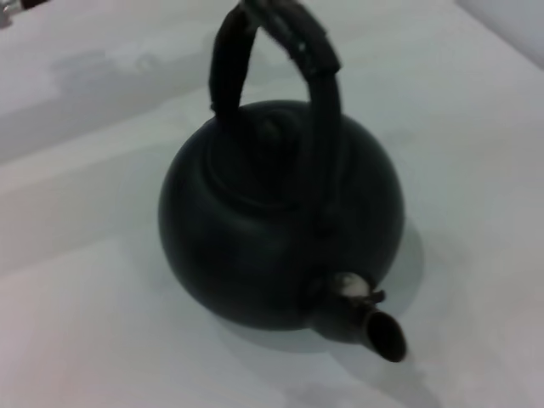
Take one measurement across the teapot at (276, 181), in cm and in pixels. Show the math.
True size ≈ 11.5 cm
Opposite edges: (163, 183), (397, 180)
Size in the image = √((397 − 163)² + (183 − 180)²) = 234 px
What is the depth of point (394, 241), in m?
0.24
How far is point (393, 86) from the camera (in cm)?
38.5
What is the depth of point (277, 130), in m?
0.23
